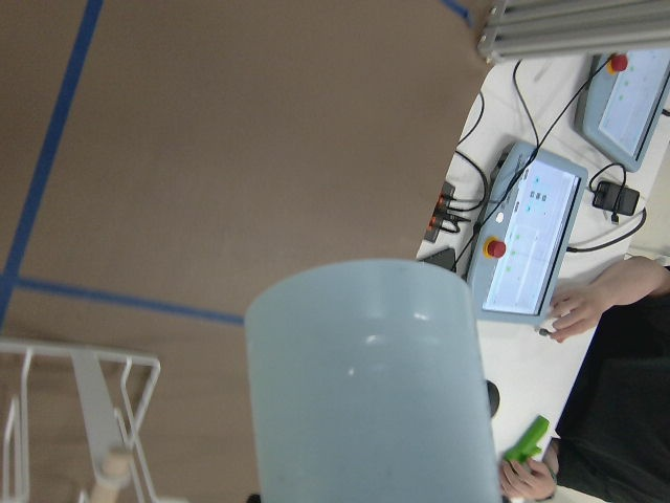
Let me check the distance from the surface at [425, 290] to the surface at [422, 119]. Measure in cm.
45.1 centimetres

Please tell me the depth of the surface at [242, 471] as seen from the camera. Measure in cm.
56.8 centimetres

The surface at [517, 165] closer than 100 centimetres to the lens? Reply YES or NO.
YES

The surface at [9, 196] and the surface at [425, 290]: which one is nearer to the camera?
the surface at [425, 290]

